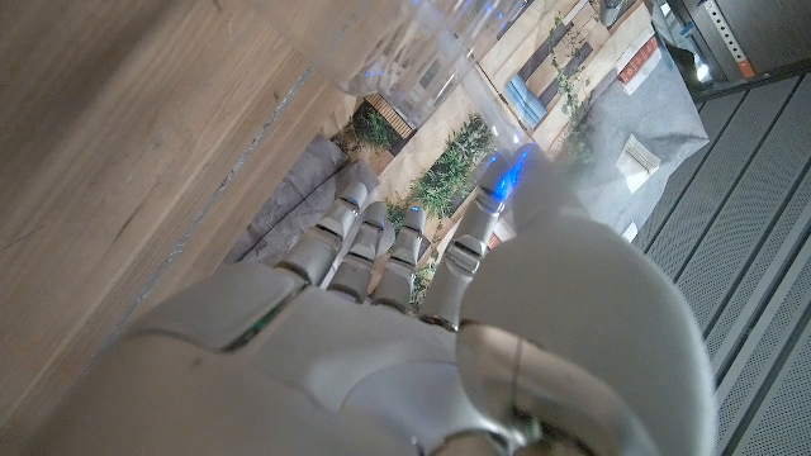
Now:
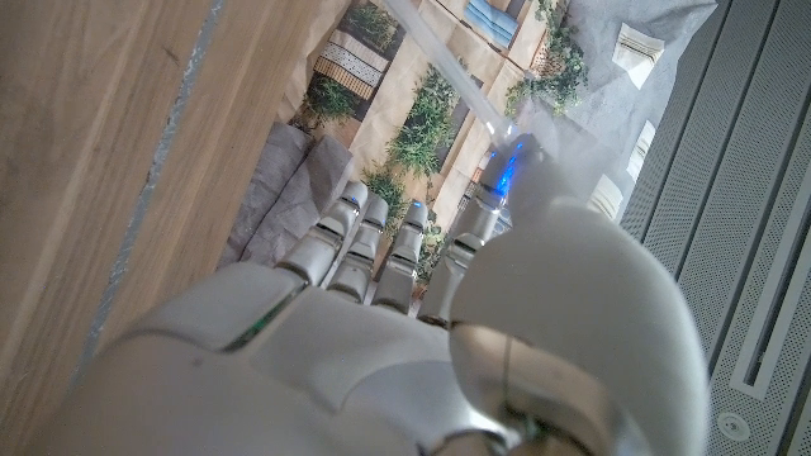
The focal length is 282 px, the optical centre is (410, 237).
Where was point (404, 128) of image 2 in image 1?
[430, 172]
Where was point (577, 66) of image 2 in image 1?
[586, 160]
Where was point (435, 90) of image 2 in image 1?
[463, 146]
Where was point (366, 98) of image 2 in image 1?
[404, 137]
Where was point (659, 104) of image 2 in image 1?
[645, 210]
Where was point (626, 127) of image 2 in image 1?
[614, 223]
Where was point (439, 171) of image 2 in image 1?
[450, 216]
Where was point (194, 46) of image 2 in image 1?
[291, 88]
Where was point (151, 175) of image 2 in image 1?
[226, 180]
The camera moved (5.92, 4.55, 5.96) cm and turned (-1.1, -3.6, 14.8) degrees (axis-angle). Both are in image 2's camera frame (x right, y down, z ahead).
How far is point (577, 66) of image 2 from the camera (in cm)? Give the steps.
In image 1: (586, 160)
Lens distortion: small, but non-square pixels can throw off triangulation
Depth by eye ~ 64.9 cm
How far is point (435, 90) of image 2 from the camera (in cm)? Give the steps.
In image 1: (463, 146)
Lens distortion: small, but non-square pixels can throw off triangulation
Depth by eye ~ 60.5 cm
